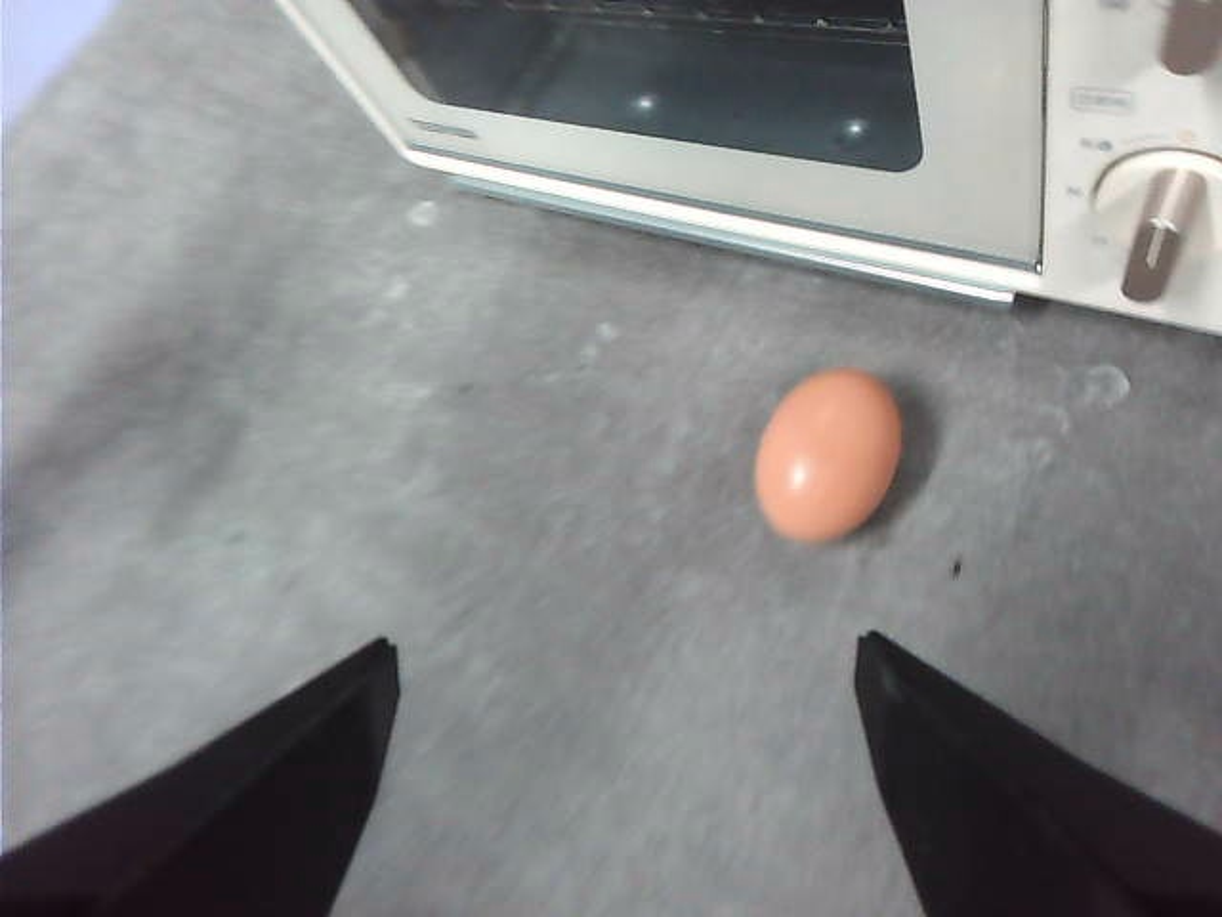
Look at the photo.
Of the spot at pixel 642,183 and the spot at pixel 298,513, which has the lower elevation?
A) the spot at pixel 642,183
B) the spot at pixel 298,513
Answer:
B
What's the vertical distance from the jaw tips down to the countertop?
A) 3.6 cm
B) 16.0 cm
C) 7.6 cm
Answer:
B
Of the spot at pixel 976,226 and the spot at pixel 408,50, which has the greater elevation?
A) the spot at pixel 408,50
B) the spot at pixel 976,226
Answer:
A
